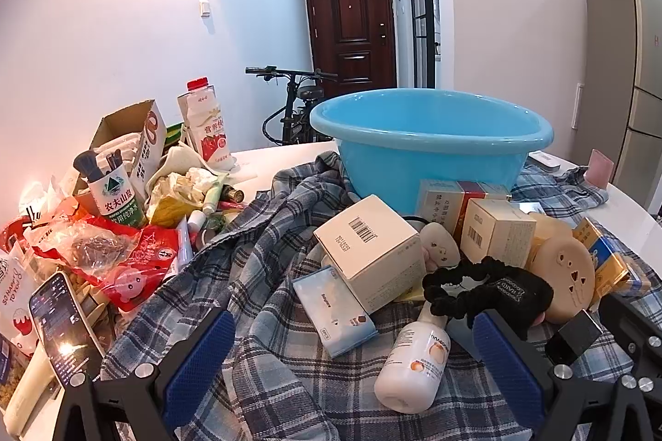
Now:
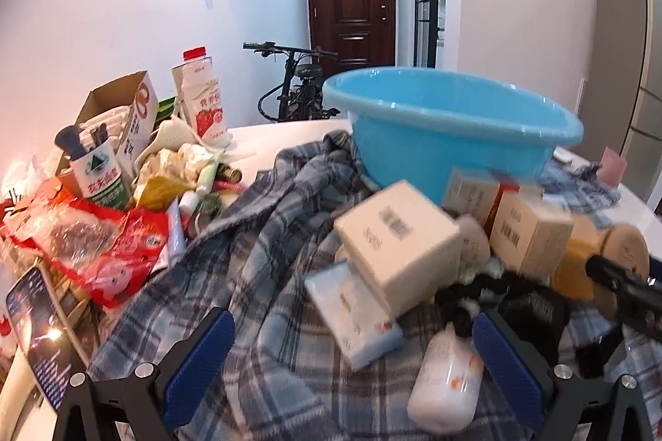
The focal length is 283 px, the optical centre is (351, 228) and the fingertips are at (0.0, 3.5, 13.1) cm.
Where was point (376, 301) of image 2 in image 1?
[353, 300]
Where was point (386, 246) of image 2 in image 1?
[353, 250]
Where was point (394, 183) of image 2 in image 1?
[366, 197]
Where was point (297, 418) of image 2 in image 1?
[279, 395]
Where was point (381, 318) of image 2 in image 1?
[357, 313]
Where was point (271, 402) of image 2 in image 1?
[258, 381]
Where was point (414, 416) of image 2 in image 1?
[380, 396]
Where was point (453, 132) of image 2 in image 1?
[421, 150]
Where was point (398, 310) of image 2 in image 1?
[369, 305]
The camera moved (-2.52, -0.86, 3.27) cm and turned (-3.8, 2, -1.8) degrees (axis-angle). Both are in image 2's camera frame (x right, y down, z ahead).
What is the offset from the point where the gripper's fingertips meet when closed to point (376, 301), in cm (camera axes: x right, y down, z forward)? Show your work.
Same point in image 1: (353, 300)
Lens distortion: small
Corrected for the turn = (353, 300) rotated by (3.8, -2, 1.8) degrees = (341, 280)
Parallax in x = 341 - 376 = -35 px
Pixels from centre = 341 - 351 = -10 px
Depth = (focal length × move right - pixels from centre × move ahead) / parallax = (283 × (-2.52) - (-10) × 3.27) / (-35) = (-713.16 - (-32.7)) / (-35) = -680.46 / (-35) = 19.4 cm
Right of the camera ≈ 1.7 cm
Down from the camera ≈ 5.2 cm
From the fingertips = (right, down, depth) - fingertips = (1.7, 5.2, 19.4) - (0.0, 3.5, 13.1) = (1.7, 1.7, 6.3) cm
Between the fingers? no
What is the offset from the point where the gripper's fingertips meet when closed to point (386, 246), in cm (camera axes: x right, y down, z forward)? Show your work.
Same point in image 1: (353, 250)
Lens distortion: small
Corrected for the turn = (353, 250) rotated by (3.8, -2, 1.8) degrees = (343, 231)
Parallax in x = 343 - 386 = -43 px
Pixels from centre = 343 - 351 = -8 px
Depth = (focal length × move right - pixels from centre × move ahead) / parallax = (283 × (-2.52) - (-8) × 3.27) / (-43) = (-713.16 - (-26.16)) / (-43) = -687 / (-43) = 16.0 cm
Right of the camera = (x - centre x) × depth / focal length = (386 - 351) × 16.0 / 283 = 2.0 cm
Down from the camera = (y - centre y) × depth / focal length = (246 - 228) × 16.0 / 283 = 1.0 cm
From the fingertips = (right, down, depth) - fingertips = (2.0, 1.0, 16.0) - (0.0, 3.5, 13.1) = (2.0, -2.5, 2.9) cm
Between the fingers? no
